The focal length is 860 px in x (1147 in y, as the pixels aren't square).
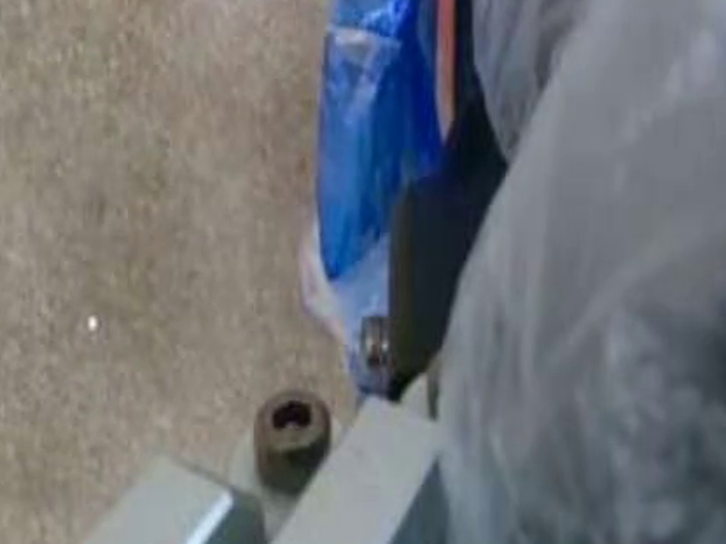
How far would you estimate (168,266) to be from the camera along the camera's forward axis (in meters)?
0.315

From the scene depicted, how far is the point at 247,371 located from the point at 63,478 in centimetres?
6.9

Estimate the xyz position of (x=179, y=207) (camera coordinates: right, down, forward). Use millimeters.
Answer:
(-66, -18, 315)

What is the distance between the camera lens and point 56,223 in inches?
12.14

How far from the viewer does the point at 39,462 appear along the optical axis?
1.023ft

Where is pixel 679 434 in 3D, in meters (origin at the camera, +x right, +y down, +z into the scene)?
(0.023, 0.009, 0.061)

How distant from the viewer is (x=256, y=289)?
0.321 meters

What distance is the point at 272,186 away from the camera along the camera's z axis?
12.59 inches

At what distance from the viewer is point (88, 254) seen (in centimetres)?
31.1

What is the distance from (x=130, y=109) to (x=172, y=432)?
0.089 meters

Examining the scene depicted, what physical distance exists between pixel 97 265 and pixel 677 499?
276mm

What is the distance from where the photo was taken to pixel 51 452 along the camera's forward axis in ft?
1.025

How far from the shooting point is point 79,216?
1.016ft

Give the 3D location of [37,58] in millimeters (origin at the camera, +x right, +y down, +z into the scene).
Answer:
(-114, -57, 304)

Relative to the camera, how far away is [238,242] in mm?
319

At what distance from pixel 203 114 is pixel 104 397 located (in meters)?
0.084
